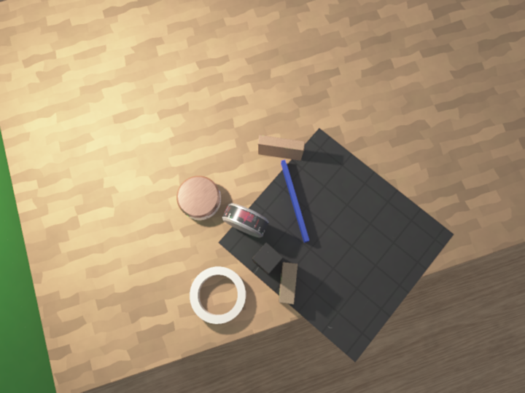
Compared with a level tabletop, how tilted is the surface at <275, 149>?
about 89 deg
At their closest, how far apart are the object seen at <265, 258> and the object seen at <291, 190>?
about 2 inches
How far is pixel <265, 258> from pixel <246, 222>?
about 3 inches
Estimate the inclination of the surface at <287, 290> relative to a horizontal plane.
about 0 deg
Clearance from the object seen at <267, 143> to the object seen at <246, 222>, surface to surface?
about 5 inches
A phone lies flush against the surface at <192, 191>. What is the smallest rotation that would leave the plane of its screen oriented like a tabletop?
about 0 deg
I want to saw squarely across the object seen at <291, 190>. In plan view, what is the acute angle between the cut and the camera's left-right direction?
about 15 deg
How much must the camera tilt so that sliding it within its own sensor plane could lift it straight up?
about 78 deg
